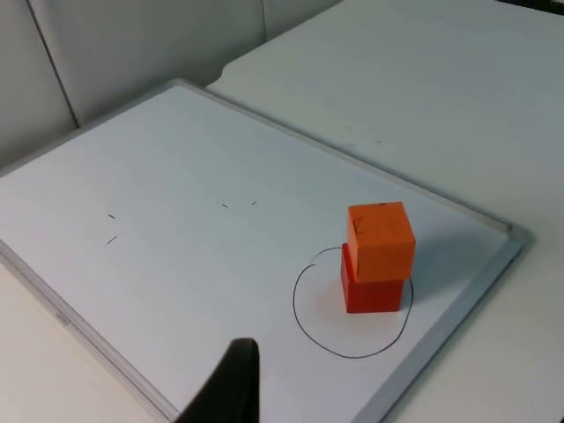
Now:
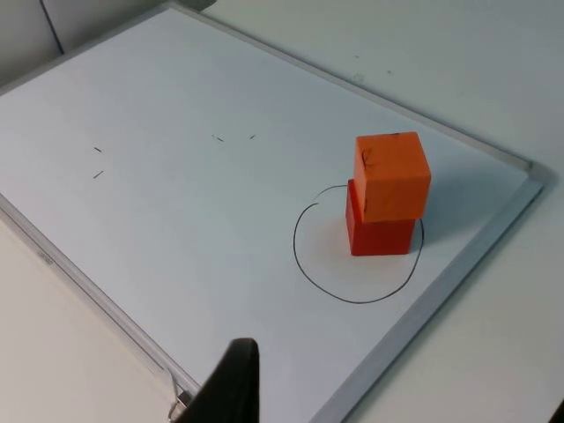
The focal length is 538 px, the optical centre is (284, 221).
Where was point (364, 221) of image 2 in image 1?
[357, 282]
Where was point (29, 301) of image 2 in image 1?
[47, 361]
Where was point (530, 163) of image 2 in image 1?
[510, 225]
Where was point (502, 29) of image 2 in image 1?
[481, 101]
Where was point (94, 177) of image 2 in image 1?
[108, 242]
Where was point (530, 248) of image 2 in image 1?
[512, 304]
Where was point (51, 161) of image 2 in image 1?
[68, 228]
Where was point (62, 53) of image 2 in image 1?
[77, 127]
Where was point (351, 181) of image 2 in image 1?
[344, 245]
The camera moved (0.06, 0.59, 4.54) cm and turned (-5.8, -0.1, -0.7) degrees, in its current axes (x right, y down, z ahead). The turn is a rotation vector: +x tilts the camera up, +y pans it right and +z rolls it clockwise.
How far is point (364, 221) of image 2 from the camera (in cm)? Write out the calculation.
Match in image 1: (357, 282)
Lens distortion: small
With the camera's turn undone = (357, 282) rotated by (5.8, 0.1, 0.7) degrees = (357, 228)
Shift in x = 357 - 364 = -7 px, too small to triangulate
Estimated depth ≈ 44.6 cm
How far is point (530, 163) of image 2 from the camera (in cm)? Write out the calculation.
Match in image 1: (510, 225)
Lens distortion: small
With the camera's turn undone = (510, 225) rotated by (5.8, 0.1, 0.7) degrees = (512, 173)
Shift in x = 512 - 530 = -18 px
Pixels from centre = 512 - 284 = 228 px
Depth = (focal length * move right - pixels from centre * move ahead) / shift = (538 * 0.06 - 228 * 4.54) / (-18) = (32.28 - 1035.12) / (-18) = -1002.84 / (-18) = 55.7 cm
